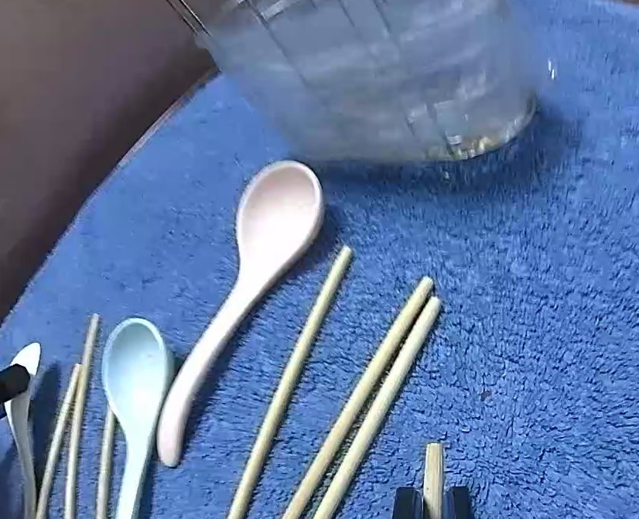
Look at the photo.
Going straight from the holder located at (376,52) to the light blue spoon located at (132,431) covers 0.18 m.
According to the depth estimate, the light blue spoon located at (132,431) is 0.19 m from the camera.
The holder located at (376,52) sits 0.16 m from the camera.
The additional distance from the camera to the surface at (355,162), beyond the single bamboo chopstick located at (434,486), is 0.10 m.
